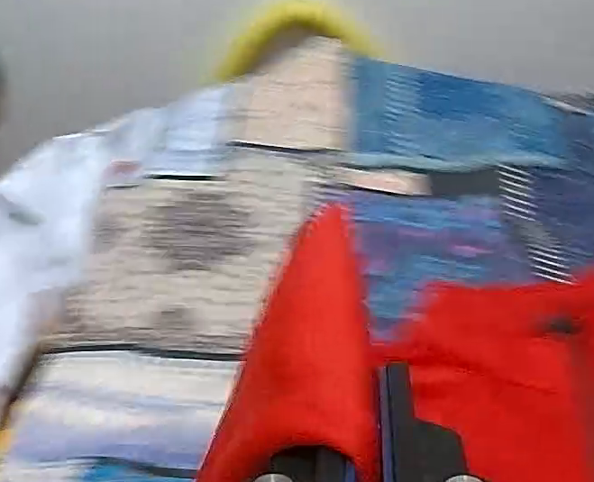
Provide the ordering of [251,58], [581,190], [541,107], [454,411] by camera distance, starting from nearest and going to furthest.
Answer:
[454,411], [581,190], [541,107], [251,58]

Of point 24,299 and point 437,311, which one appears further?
point 24,299

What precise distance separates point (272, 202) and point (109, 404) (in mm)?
257

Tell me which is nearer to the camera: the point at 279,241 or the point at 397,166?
the point at 279,241

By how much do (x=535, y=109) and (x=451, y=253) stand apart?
0.838 ft

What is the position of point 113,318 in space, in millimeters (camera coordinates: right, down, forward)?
(-166, 69, 475)

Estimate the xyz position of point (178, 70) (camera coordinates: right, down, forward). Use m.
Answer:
(-0.326, -0.451, 1.413)

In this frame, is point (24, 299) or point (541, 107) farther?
point (541, 107)

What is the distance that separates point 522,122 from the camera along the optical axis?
0.61 meters

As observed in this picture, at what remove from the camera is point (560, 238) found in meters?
0.46

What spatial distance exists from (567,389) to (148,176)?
461 millimetres

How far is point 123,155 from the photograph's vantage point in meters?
0.66

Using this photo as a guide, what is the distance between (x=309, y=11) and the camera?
1.30m

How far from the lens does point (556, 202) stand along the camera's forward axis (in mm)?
537

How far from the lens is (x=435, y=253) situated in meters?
0.53

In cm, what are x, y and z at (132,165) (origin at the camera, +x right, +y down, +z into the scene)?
(-19.2, -8.7, 62.2)

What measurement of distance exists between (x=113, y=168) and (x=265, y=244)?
24.1 cm

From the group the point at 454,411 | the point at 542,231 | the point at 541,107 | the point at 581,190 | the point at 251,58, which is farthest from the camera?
the point at 251,58

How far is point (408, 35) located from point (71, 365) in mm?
1203

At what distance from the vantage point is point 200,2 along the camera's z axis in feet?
4.25

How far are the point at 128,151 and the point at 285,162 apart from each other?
210 mm

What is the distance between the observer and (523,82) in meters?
1.40

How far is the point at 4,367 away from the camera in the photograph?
0.45 meters
